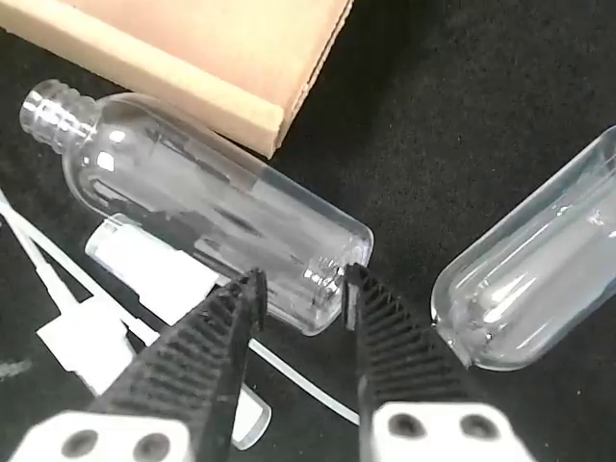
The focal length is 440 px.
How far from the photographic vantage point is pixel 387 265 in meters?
0.171

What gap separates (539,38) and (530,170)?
2.06 inches

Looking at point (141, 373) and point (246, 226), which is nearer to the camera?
point (141, 373)

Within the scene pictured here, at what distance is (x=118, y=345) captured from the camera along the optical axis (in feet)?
0.522

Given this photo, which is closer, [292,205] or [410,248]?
[292,205]

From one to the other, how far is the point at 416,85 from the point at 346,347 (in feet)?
0.349

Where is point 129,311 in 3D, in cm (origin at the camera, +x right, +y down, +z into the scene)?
(-6.4, 3.1, 16.2)

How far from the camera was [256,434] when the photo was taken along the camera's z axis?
0.540 ft

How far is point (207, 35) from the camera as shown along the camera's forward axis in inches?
6.45

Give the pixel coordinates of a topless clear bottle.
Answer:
(192, 206)

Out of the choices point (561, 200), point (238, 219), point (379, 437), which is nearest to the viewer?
point (379, 437)

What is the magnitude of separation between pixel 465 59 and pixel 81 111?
140 mm

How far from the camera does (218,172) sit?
0.444 ft

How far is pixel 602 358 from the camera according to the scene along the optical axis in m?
0.178

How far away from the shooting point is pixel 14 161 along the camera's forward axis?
0.160 m

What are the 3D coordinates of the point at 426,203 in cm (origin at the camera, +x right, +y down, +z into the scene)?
(4.9, -0.9, 17.2)

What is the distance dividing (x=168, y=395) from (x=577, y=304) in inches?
5.36

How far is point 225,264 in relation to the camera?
14.2 cm
